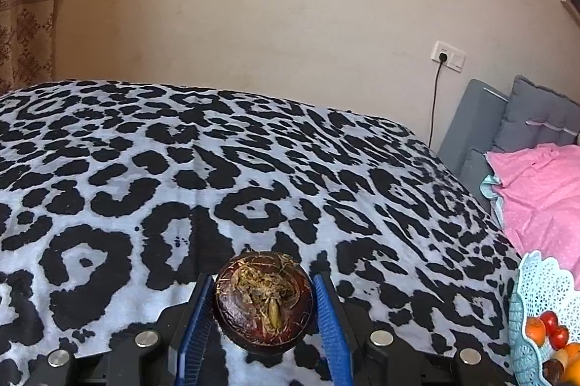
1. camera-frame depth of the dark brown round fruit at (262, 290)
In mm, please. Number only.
106
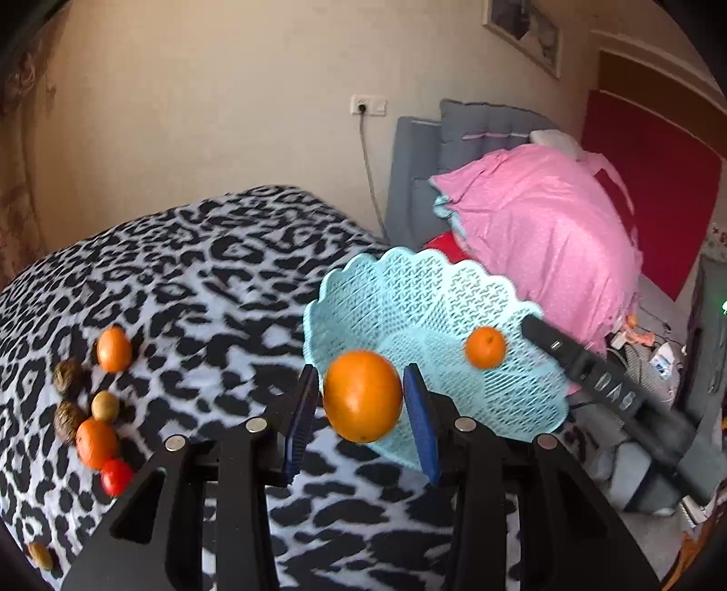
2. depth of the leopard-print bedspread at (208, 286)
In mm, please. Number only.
274
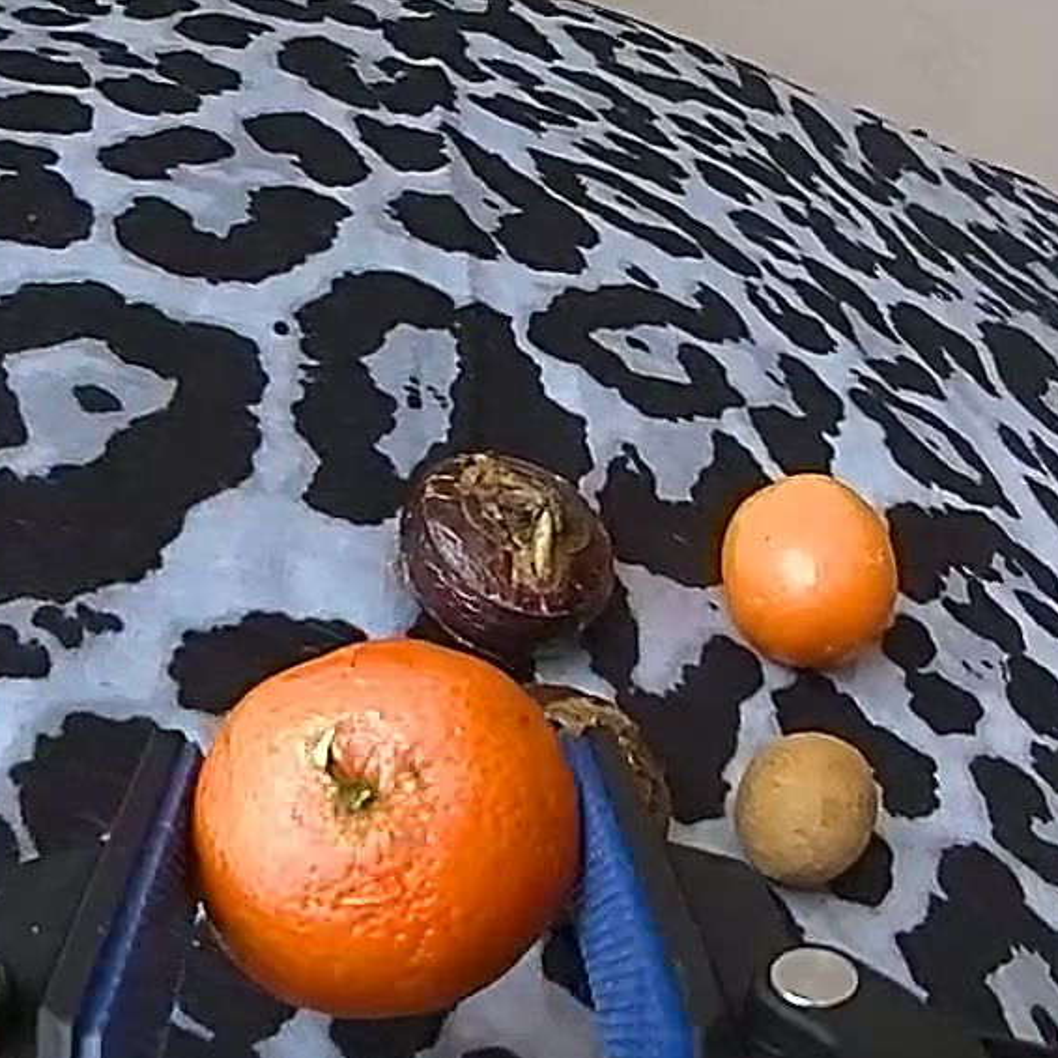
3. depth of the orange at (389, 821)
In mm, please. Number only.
99
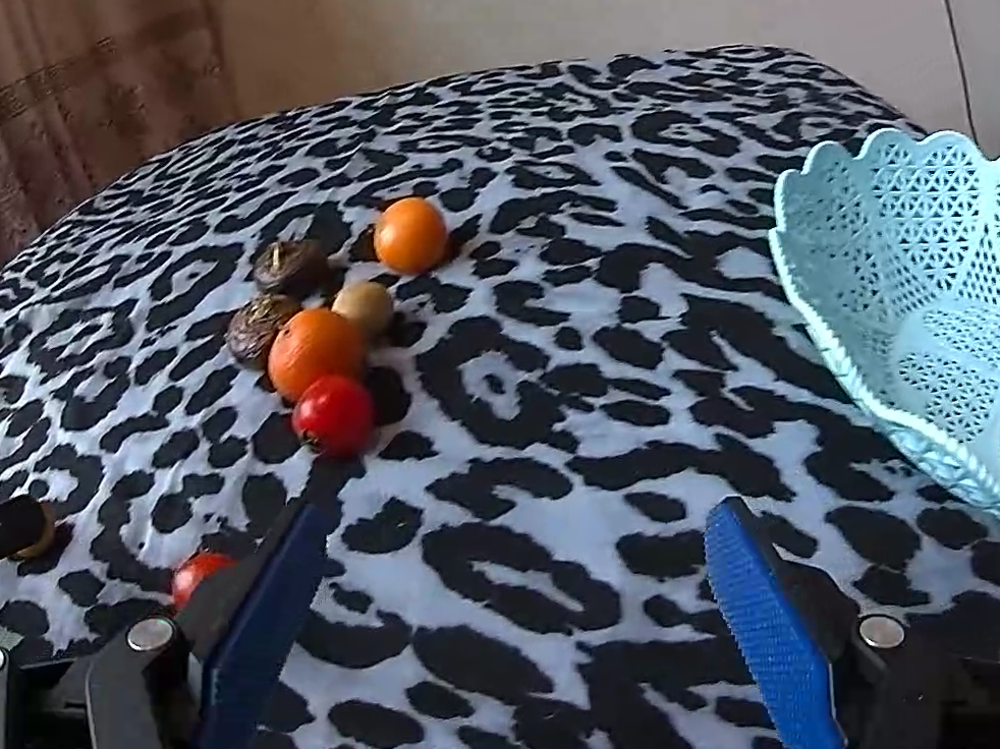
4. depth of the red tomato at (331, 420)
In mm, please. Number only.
214
